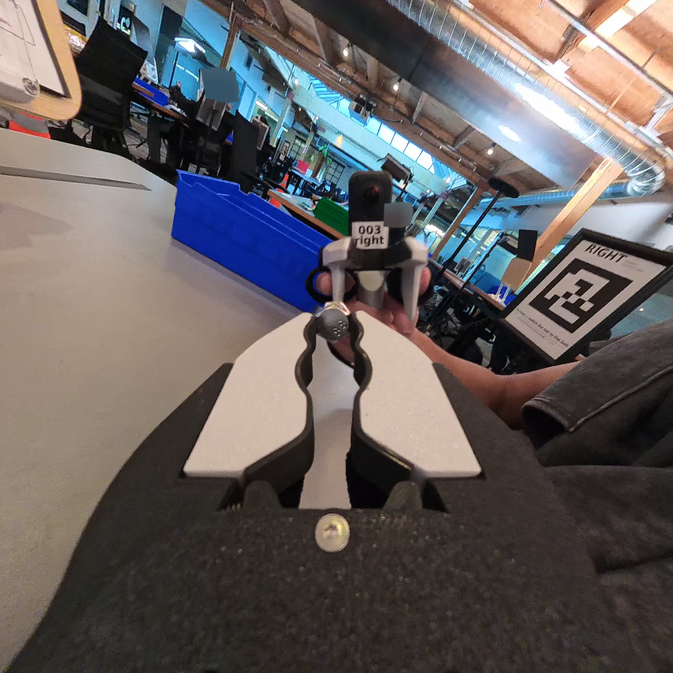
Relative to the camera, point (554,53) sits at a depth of 3082 millimetres.
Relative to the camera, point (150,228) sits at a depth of 456 millimetres.
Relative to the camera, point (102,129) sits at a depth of 2526 millimetres.
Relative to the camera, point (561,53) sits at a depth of 2928 millimetres.
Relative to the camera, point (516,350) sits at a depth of 2695 millimetres.
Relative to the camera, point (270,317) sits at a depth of 416 millimetres.
